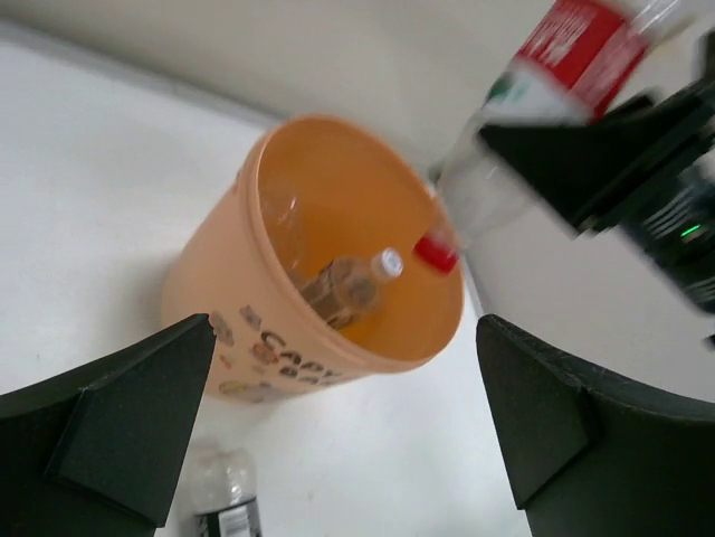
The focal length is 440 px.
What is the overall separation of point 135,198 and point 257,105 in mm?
310

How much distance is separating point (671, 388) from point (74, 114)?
0.958 meters

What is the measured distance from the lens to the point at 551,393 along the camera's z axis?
3.58 inches

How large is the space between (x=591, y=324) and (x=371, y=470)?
52.0 cm

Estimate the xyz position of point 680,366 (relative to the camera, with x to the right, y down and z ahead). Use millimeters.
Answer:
(535, 153, 722)

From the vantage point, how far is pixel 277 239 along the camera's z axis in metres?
0.442

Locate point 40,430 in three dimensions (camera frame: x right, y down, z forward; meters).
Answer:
(-0.052, 0.025, 0.071)

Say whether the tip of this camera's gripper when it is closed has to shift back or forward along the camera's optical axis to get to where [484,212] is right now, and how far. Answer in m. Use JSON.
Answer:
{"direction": "forward", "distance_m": 0.152}

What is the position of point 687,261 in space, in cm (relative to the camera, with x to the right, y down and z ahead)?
(20.2, -0.8, 26.7)

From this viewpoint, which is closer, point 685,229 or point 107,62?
point 685,229

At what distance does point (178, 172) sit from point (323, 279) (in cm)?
25.6

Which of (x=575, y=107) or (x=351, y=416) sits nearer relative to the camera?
(x=575, y=107)

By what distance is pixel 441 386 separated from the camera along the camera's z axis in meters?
0.728

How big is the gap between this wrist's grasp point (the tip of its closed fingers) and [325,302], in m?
0.300

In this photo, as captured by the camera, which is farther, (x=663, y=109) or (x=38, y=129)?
(x=38, y=129)

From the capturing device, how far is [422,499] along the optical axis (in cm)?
60.5

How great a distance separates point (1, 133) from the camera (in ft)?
1.424

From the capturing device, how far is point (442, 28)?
0.661m

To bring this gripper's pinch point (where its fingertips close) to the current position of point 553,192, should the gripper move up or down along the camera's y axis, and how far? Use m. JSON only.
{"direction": "up", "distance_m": 0.066}

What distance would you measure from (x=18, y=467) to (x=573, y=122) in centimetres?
28.8

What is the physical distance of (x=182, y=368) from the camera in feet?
0.411

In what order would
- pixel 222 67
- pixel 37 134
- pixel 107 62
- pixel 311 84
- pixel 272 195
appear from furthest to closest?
pixel 311 84 > pixel 222 67 > pixel 107 62 > pixel 37 134 > pixel 272 195

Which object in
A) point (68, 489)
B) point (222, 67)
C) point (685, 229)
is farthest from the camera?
point (222, 67)

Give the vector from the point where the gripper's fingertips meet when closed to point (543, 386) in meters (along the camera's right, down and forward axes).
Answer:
(0.046, 0.008, -0.055)

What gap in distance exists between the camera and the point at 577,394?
8.0cm

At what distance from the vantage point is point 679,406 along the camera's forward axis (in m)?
0.068

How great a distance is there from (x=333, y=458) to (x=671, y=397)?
0.511 metres
